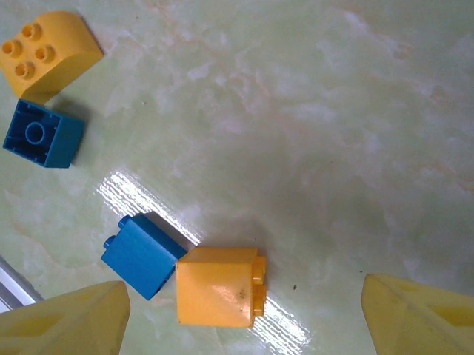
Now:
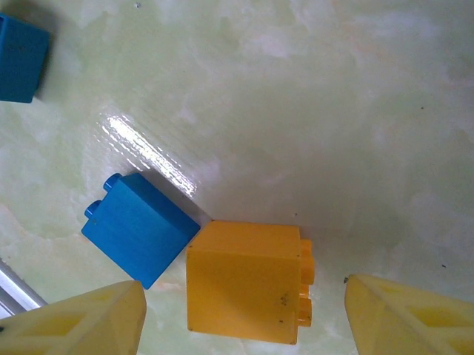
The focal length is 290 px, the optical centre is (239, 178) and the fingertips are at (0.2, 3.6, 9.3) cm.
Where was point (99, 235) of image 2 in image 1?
[114, 260]
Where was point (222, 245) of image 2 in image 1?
[201, 260]
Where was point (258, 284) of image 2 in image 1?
[224, 284]
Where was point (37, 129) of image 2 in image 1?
[70, 186]
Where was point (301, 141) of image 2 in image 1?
[254, 187]
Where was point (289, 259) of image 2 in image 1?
[244, 264]
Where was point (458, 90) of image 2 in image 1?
[352, 150]
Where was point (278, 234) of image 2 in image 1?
[241, 252]
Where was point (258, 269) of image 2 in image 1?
[224, 273]
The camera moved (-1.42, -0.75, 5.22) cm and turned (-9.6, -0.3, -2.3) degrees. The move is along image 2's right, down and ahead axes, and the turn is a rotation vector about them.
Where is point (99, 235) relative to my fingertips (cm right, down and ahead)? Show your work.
Same point in image 1: (114, 260)
Lens distortion: small
Corrected for the turn = (114, 260) rotated by (9.6, 0.3, 2.3) degrees = (117, 205)
Disparity in y = 205 - 235 = -30 px
Pixels from centre = 205 - 178 = 27 px
Depth = (focal length * move down - pixels from centre * move ahead) / disparity = (290 * (-0.75) - 27 * 5.22) / (-30) = (-217.5 - 140.94) / (-30) = -358.44 / (-30) = 11.9 cm
Right of the camera = (x - centre x) * depth / focal length = (99 - 239) * 11.9 / 290 = -5.7 cm
Down from the camera = (y - centre y) * depth / focal length = (235 - 178) * 11.9 / 290 = 2.3 cm
Offset = (right, down, depth) - fingertips = (-5.7, 2.3, 11.9) - (0.2, 3.6, 9.3) = (-5.9, -1.3, 2.6) cm
Would the fingertips close on that exact spot? no
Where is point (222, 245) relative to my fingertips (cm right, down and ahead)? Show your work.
Same point in image 1: (201, 260)
Lens distortion: small
Corrected for the turn = (201, 260) rotated by (9.6, 0.3, 2.3) degrees = (202, 208)
Disparity in y = 208 - 245 = -37 px
Pixels from centre = 208 - 178 = 30 px
Depth = (focal length * move down - pixels from centre * move ahead) / disparity = (290 * (-0.75) - 30 * 5.22) / (-37) = (-217.5 - 156.6) / (-37) = -374.1 / (-37) = 10.1 cm
Right of the camera = (x - centre x) * depth / focal length = (222 - 239) * 10.1 / 290 = -0.6 cm
Down from the camera = (y - centre y) * depth / focal length = (245 - 178) * 10.1 / 290 = 2.3 cm
Offset = (right, down, depth) - fingertips = (-0.6, 2.3, 10.1) - (0.2, 3.6, 9.3) = (-0.8, -1.3, 0.8) cm
Would the fingertips close on that exact spot? maybe
